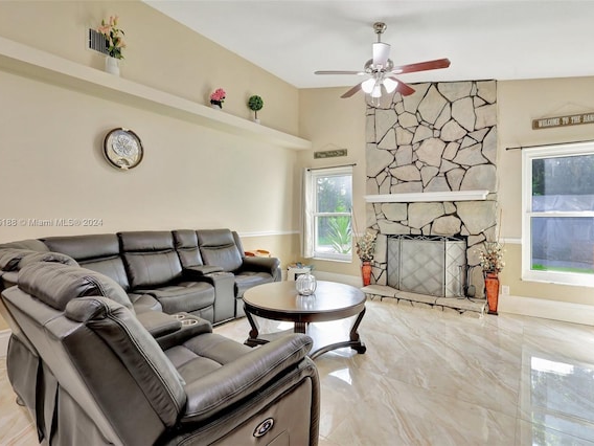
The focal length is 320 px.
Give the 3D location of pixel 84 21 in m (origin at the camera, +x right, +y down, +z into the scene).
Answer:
(-2.09, -1.98, 3.15)

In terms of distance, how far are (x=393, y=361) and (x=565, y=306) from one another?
2479 mm

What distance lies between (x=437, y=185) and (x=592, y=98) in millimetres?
1818

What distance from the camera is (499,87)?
3.97m

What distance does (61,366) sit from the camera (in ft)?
3.46

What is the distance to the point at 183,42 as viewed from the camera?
4.02 metres

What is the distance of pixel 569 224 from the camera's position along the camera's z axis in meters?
3.65

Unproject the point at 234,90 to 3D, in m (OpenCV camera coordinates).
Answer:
(-0.91, -1.95, 4.68)

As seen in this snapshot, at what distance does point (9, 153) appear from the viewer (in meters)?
2.80

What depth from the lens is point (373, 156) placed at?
16.5ft

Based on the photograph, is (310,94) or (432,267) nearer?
(432,267)

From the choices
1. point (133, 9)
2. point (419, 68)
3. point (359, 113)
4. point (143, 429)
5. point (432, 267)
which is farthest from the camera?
point (359, 113)

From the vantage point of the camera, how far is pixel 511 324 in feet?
11.6

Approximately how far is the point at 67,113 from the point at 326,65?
316 centimetres

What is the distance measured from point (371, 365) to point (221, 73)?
415cm

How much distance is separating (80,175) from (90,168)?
0.42 ft

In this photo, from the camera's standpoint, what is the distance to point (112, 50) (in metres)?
3.28

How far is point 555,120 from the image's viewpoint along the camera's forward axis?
3.58 meters

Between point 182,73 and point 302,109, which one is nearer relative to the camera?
point 182,73

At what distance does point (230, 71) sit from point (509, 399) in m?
4.84

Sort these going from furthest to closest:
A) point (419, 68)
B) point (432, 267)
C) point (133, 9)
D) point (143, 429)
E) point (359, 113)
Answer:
point (359, 113)
point (432, 267)
point (133, 9)
point (419, 68)
point (143, 429)

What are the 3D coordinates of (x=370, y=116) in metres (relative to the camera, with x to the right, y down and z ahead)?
(1.19, -1.70, 5.06)

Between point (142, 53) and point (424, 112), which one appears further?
point (424, 112)
